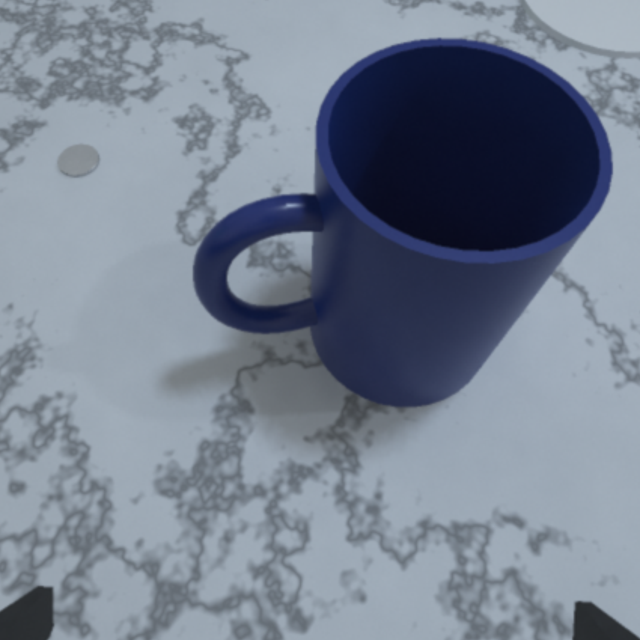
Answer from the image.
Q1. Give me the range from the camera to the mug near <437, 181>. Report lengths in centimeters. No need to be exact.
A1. around 20cm

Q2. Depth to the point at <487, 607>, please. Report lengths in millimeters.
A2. around 184mm

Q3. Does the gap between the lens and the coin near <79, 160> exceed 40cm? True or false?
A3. false

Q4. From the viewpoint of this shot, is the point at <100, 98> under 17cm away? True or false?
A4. false

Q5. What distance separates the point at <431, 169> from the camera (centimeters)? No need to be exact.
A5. around 20cm

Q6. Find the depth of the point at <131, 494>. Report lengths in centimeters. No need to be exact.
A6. around 20cm

